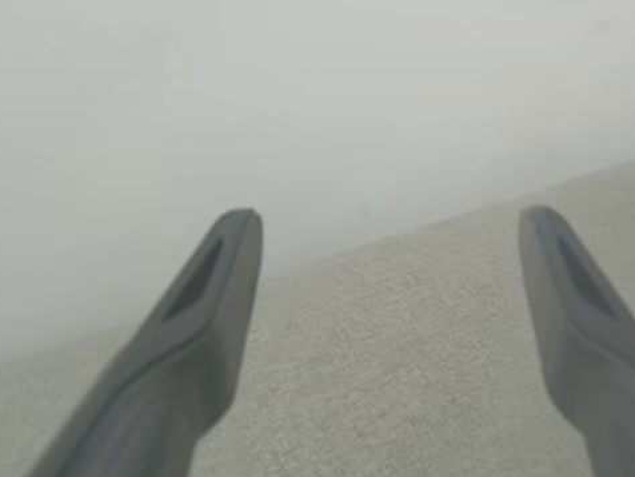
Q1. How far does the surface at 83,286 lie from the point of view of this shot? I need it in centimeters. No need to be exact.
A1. Approximately 53 cm

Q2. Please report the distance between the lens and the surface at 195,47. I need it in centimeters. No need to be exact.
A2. Approximately 48 cm

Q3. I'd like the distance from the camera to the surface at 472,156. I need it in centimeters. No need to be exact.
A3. Approximately 60 cm

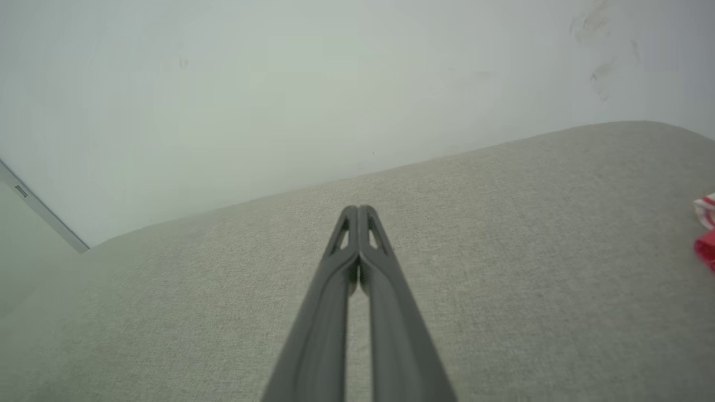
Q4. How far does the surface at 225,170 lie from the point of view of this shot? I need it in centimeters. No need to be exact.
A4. Approximately 66 cm

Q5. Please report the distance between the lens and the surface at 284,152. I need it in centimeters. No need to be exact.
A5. Approximately 62 cm

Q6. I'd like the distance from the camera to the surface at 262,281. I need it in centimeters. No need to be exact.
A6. Approximately 29 cm

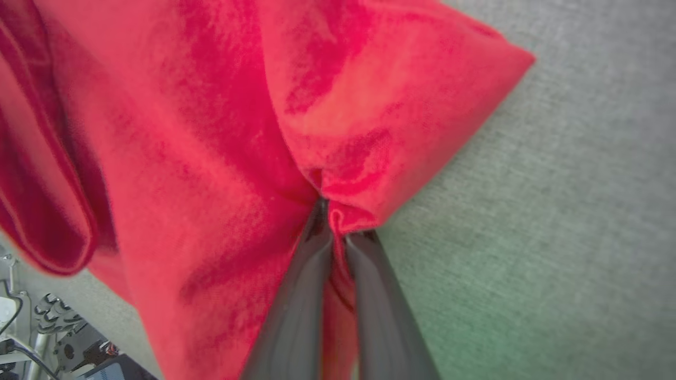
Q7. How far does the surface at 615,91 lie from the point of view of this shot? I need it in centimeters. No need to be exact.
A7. Approximately 7 cm

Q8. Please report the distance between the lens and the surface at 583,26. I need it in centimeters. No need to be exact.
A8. Approximately 8 cm

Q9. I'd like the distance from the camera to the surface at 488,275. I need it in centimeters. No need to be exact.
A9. Approximately 8 cm

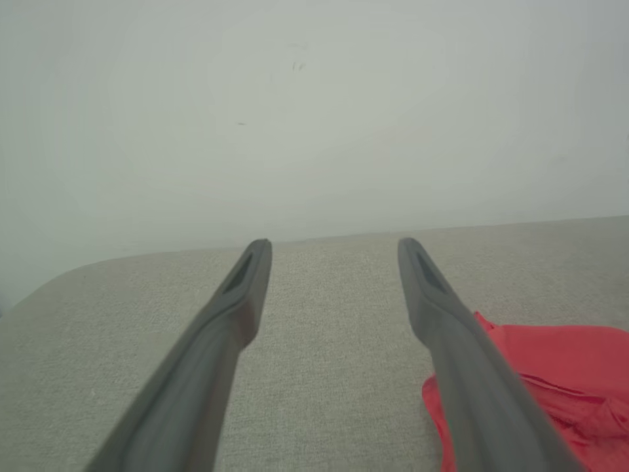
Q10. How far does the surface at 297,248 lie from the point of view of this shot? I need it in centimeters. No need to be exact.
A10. Approximately 48 cm

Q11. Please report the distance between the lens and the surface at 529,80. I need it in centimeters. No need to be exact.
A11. Approximately 55 cm

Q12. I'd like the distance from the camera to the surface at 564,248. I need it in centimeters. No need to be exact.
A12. Approximately 39 cm

